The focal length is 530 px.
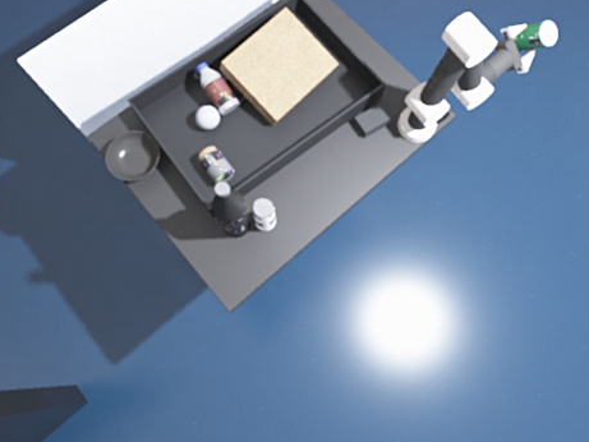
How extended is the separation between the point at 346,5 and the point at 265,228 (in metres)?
1.642

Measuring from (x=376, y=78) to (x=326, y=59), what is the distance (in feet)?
0.500

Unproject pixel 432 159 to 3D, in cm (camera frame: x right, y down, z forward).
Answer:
(61.8, -28.1, 234.2)

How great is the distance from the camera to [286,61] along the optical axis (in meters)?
1.446

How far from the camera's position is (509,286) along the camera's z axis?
2.196m

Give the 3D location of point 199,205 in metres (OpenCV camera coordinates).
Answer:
(-0.257, -0.046, 1.436)

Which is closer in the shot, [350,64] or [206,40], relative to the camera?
[350,64]

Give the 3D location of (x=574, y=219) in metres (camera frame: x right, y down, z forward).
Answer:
(1.203, -0.013, 2.269)

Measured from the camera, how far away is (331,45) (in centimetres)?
156.0

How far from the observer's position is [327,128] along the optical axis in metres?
1.433

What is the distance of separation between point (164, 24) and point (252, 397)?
1.396 metres

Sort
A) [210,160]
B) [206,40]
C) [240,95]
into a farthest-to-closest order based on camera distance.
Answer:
[206,40] > [240,95] > [210,160]

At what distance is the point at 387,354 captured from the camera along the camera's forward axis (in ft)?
6.985

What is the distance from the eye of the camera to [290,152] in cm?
139.8

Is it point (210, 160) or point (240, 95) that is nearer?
point (210, 160)

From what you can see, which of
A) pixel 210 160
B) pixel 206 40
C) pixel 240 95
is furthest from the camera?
pixel 206 40

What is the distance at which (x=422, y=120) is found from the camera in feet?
4.440

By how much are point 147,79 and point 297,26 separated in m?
0.601

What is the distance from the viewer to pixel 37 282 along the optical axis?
2.204m

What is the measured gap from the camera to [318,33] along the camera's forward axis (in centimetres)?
157.3

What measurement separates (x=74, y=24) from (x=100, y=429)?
58.22 inches

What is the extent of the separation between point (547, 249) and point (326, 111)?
1292 millimetres
